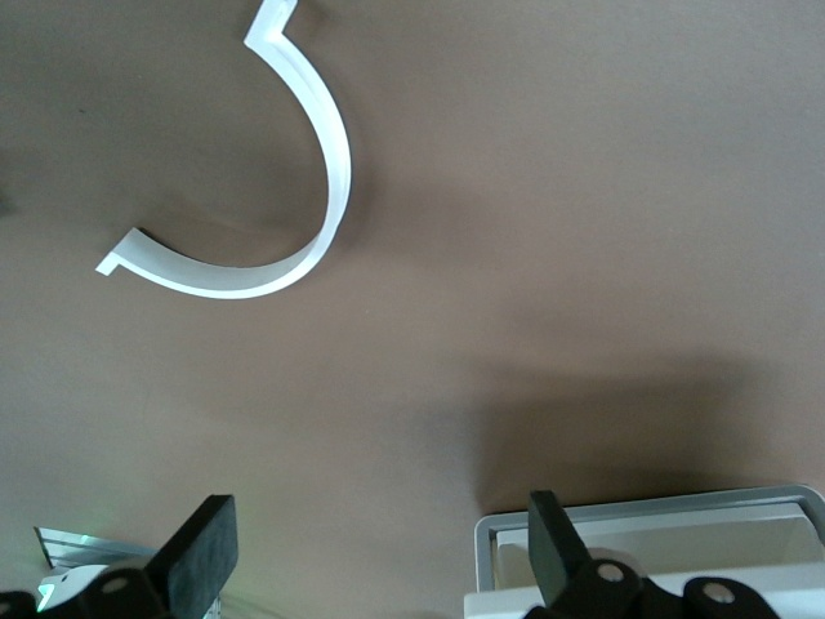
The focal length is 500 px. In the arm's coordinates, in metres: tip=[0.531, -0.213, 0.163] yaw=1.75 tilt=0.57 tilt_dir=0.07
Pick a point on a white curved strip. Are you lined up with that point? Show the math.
White curved strip: pixel (338, 168)
Spot straight below the gripper: (416, 248)
Offset right in the image ≈ -0.039 m
Offset up in the image ≈ 0.053 m
Image right, in the arm's axes = (cos(yaw), sin(yaw)) = (cos(1.75), sin(1.75)) = (-0.178, 0.984)
Image up, in the arm's axes = (-sin(yaw), cos(yaw)) = (-0.984, -0.178)
Move = offset right × image right + offset up × image up = -0.039 × (-0.178, 0.984) + 0.053 × (-0.984, -0.178) = (-0.045, -0.048) m
Target = tip + move = (0.531, -0.213) + (-0.045, -0.048) = (0.486, -0.261) m
Length of the move = √((-0.045)² + (-0.048)²) = 0.066 m
Lined up (within 0.02 m)? 0.066 ≥ 0.02, so no
